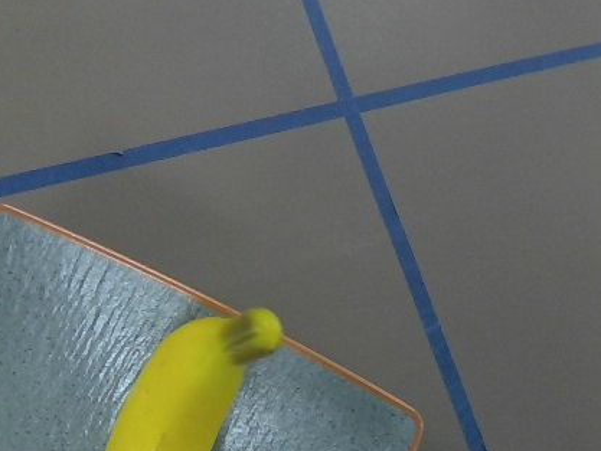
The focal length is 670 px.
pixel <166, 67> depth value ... 0.382m.
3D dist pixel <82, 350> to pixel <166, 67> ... 0.177m.
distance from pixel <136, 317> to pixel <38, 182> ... 0.112m.
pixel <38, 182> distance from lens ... 0.347m.
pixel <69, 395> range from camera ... 0.271m.
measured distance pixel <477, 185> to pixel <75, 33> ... 0.246m.
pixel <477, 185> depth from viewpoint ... 0.408m.
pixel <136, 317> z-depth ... 0.279m.
